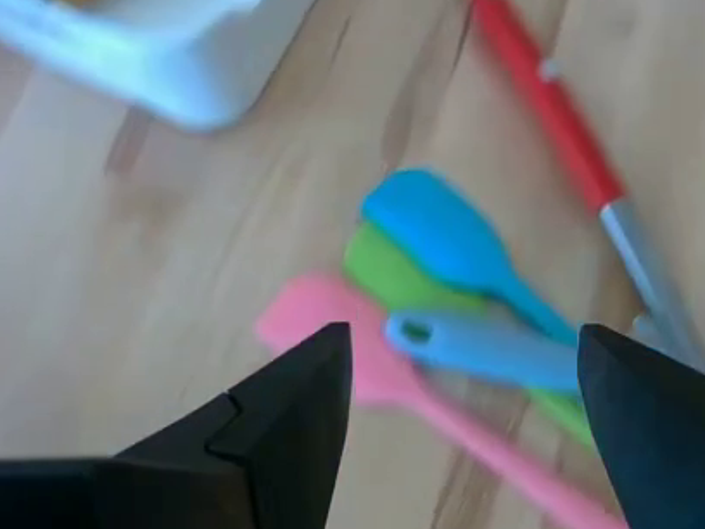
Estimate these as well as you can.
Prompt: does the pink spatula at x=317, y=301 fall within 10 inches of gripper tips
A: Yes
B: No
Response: A

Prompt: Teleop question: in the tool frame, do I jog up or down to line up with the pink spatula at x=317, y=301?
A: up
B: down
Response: B

